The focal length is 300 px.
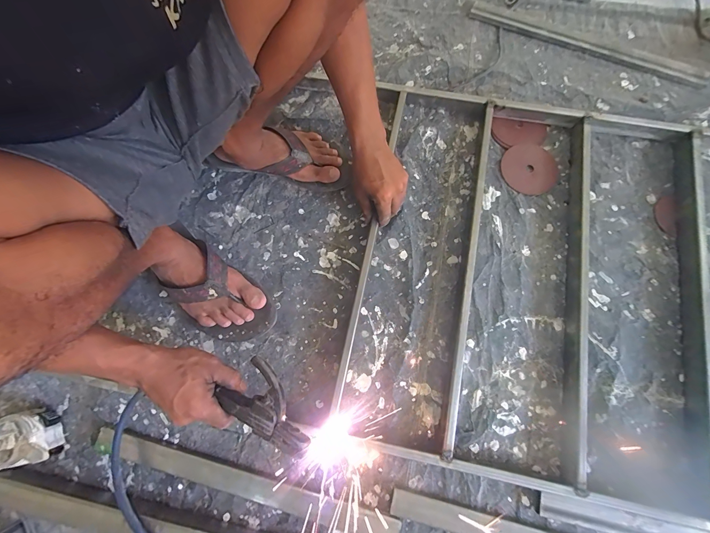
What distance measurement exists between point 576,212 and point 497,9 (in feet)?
1.657

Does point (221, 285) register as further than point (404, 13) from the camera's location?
No

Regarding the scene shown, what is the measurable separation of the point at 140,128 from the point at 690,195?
0.850 metres

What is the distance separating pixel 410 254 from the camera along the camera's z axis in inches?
20.48

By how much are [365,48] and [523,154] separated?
14.11 inches

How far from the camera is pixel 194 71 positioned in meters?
0.289

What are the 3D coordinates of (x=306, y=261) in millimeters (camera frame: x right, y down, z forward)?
(-86, -8, 532)

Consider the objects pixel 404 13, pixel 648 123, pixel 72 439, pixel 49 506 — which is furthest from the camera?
pixel 404 13

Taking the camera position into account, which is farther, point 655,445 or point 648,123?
point 648,123

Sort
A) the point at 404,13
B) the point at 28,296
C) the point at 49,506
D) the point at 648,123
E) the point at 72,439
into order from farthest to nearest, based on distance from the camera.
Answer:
1. the point at 404,13
2. the point at 648,123
3. the point at 72,439
4. the point at 49,506
5. the point at 28,296

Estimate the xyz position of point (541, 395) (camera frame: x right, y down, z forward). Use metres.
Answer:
(0.286, 0.198, 0.460)

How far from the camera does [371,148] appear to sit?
1.469 feet

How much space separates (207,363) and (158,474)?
222 mm

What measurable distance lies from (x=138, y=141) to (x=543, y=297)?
0.619m

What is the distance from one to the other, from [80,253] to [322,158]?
0.421 metres

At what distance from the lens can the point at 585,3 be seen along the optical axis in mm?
670

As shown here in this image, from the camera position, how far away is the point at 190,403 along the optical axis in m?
0.351

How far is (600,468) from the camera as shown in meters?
0.427

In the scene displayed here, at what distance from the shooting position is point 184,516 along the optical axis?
42.9cm

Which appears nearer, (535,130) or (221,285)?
(221,285)

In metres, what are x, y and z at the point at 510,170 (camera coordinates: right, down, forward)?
(0.290, -0.179, 0.562)

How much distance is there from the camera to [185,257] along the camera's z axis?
17.84 inches

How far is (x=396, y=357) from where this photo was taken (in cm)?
47.8
